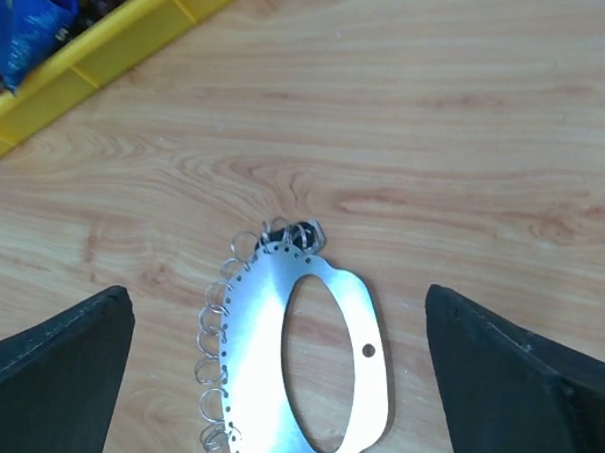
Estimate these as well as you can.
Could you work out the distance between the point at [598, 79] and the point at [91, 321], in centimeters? 32.9 centimeters
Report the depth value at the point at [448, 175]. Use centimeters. 33.4 centimeters
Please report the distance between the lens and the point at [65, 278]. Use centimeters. 45.1 centimeters
